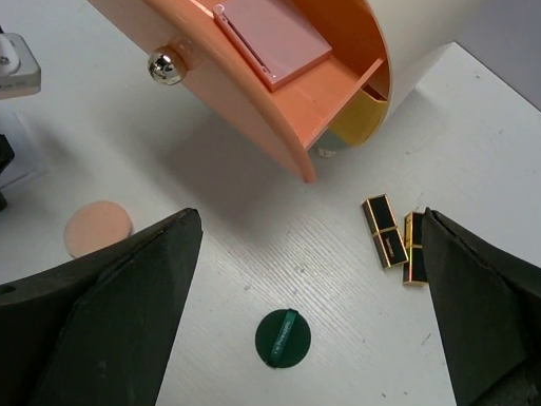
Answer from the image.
Query: Compute the distance along the gripper's forward axis from the finger tips to the green disc at (282, 335). Roughly is fine.
Result: 4 cm
Query: The green disc at (282, 335): left or right of the hand?
Result: left
Query: Am I, at my fingertips, closer than 60 cm to the plain pink disc at (101, 223)?
Result: yes
